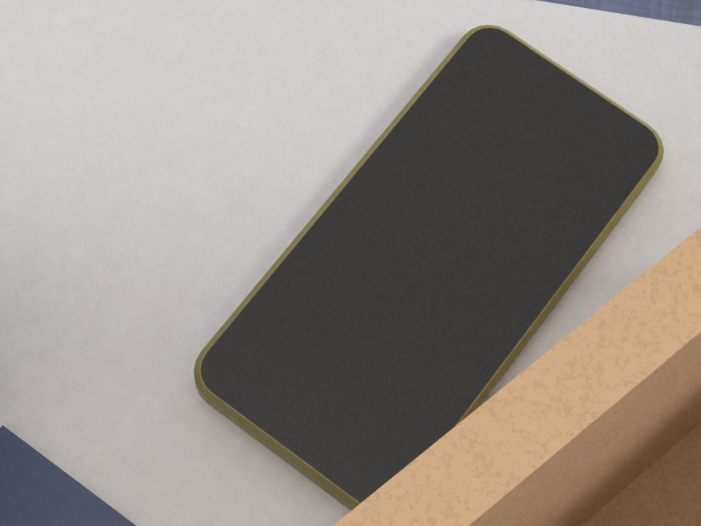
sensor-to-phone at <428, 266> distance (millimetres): 505
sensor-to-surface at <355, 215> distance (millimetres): 510
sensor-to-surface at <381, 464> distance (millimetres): 482
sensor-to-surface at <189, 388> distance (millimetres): 496
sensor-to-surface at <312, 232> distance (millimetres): 507
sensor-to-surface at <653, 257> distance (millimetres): 519
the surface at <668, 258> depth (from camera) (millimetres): 280
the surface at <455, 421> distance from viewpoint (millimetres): 488
